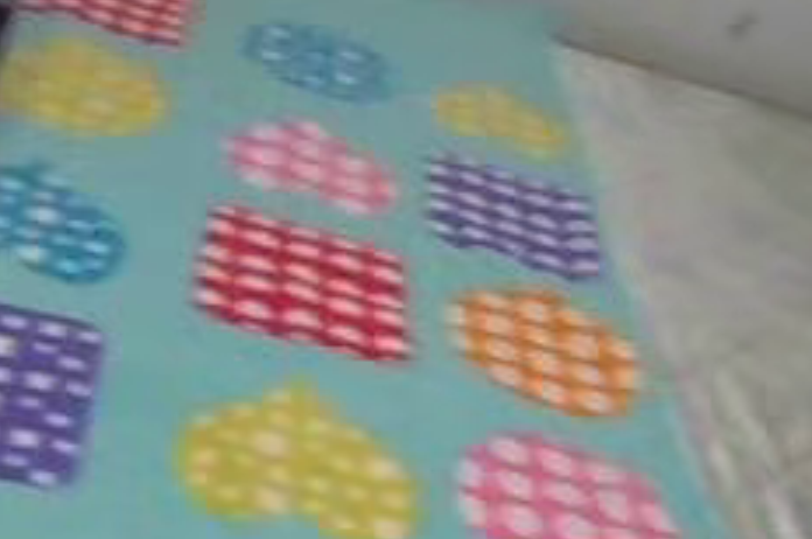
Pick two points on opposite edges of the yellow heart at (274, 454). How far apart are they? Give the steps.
Actual span ~ 12.1 cm
Endpoints: (184, 434), (413, 485)
Span in the image = sqrt((413 - 184)**2 + (485 - 434)**2) = 235 px
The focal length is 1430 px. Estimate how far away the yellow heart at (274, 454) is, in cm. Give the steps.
Depth = focal length * actual span / span in the image = 1430 * 12.1 / 235 = 73.6 cm
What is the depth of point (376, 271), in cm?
91.3
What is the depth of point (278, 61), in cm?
112.7
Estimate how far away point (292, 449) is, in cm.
73.6
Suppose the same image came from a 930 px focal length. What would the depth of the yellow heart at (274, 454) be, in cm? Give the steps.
Depth = focal length * actual span / span in the image = 930 * 12.1 / 235 = 47.9 cm
